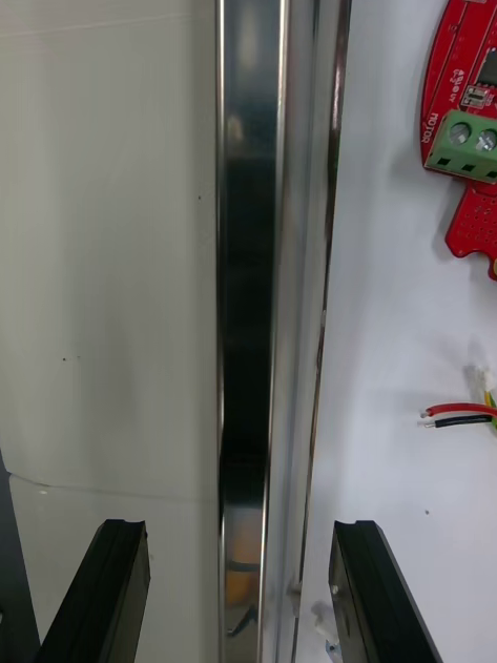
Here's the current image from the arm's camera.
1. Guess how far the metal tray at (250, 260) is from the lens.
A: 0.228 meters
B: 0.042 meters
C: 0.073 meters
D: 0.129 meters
C
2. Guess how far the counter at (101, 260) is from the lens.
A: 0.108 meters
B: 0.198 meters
A
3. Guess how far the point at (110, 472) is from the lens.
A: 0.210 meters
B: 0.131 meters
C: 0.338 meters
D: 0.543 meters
B
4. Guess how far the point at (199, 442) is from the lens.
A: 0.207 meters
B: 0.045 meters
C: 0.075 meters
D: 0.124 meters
D
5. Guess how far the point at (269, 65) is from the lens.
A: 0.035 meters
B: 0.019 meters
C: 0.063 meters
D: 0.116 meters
C
